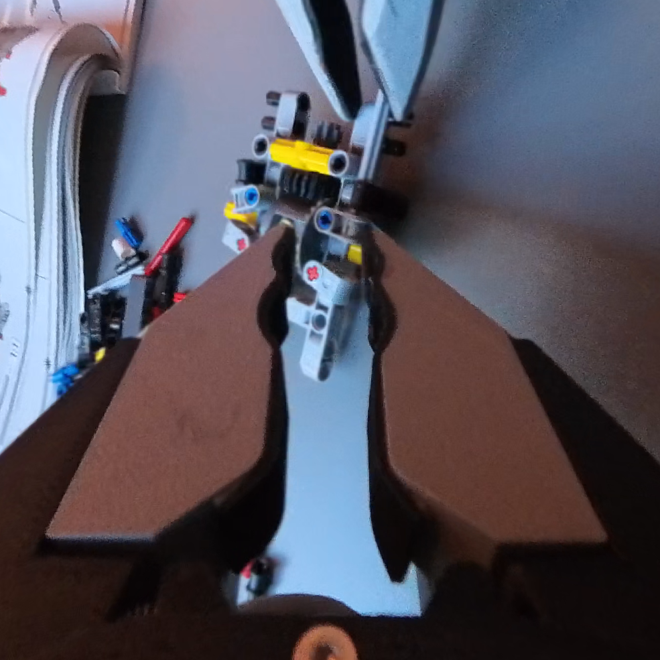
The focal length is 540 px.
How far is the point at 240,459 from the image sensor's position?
0.247 ft

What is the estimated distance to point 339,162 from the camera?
0.15 m

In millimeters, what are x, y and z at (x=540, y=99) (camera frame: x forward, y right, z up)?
(149, 60, 67)

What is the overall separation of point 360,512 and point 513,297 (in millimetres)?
83

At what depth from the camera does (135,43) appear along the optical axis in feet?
0.81

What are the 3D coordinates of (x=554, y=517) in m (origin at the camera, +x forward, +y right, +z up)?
(0.069, 0.028, -0.022)

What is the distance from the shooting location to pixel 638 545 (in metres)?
0.07

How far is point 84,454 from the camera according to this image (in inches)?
2.98

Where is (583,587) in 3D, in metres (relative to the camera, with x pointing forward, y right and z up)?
(0.062, 0.028, -0.028)

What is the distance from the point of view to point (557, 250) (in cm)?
14.7

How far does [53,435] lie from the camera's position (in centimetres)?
7.8

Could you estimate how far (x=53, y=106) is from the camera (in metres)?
0.23

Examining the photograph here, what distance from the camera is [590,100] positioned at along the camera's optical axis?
0.467 ft
